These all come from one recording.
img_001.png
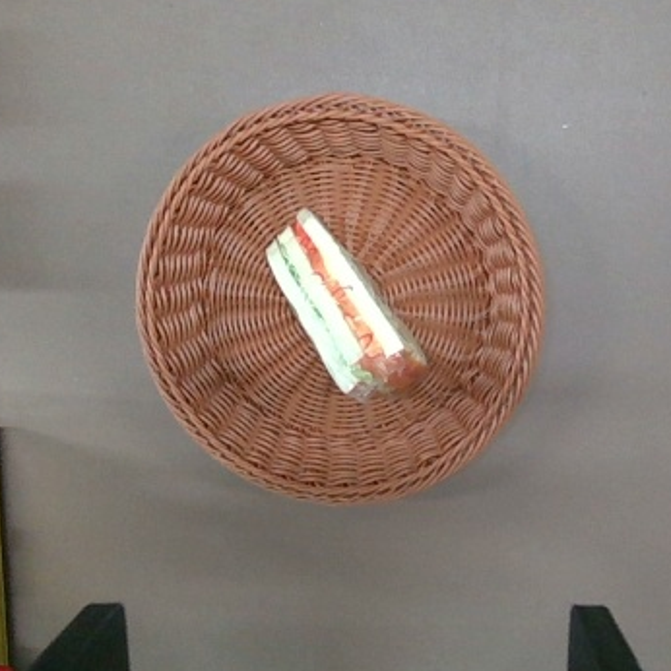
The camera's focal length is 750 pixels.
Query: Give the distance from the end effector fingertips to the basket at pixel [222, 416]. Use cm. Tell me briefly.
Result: Close to 44.0 cm.
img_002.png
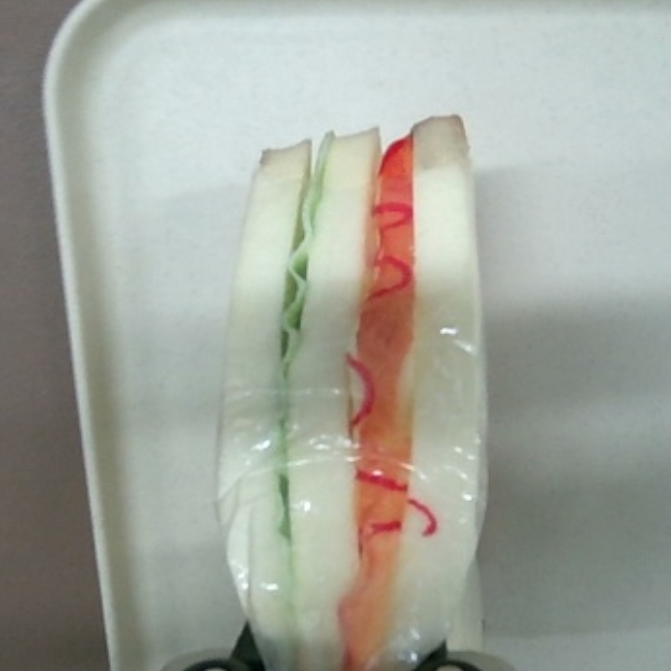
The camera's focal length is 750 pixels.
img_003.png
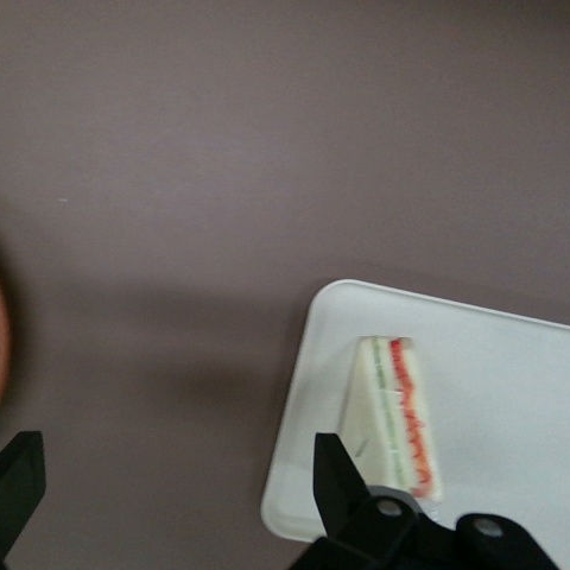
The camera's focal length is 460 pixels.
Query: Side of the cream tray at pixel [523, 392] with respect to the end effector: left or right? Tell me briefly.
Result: The cream tray at pixel [523, 392]? right.
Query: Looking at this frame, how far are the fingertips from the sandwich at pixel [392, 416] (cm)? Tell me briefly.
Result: 27.4 cm away.
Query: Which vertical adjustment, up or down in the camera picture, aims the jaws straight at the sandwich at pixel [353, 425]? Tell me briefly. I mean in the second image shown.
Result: Direction: up.
